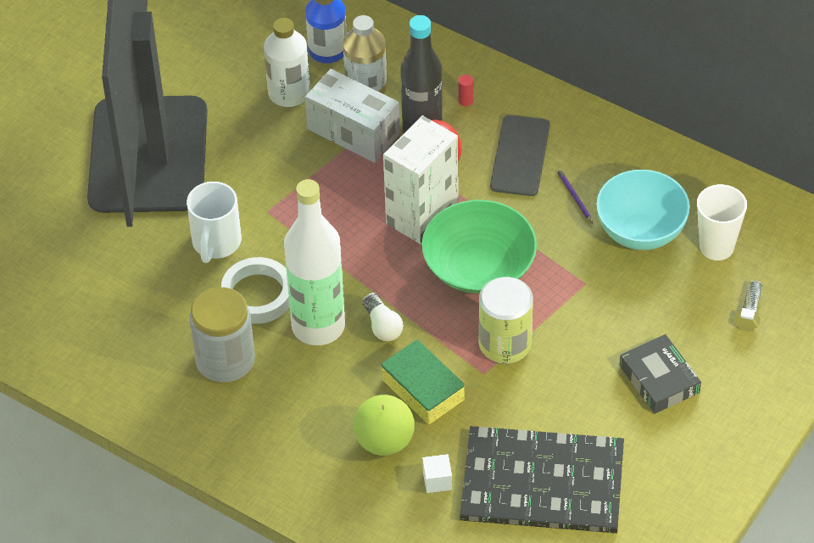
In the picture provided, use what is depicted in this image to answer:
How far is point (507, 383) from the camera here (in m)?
3.612

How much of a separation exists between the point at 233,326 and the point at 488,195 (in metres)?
0.493

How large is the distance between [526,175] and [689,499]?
0.597m

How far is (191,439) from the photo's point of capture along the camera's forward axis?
356.4 cm

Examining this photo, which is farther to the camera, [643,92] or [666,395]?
[643,92]

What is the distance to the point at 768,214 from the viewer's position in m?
3.786

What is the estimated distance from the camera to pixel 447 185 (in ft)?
12.263

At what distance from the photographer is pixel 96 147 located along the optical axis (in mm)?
3876

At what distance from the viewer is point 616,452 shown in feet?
11.554

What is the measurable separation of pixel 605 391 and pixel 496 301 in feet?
0.659

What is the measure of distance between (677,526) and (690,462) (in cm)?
10.4

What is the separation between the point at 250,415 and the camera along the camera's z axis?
11.767ft

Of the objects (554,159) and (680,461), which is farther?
(554,159)

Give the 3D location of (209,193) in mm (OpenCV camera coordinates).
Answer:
(-284, -112, 3746)

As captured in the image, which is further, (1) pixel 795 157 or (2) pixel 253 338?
(1) pixel 795 157

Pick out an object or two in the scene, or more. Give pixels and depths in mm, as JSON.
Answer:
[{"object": "bolt", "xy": [749, 308], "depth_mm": 3653}, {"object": "book", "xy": [543, 479], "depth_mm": 3497}]

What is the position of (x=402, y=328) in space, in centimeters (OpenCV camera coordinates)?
(-0.7, 8.0, 364.4)

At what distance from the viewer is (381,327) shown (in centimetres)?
362.8
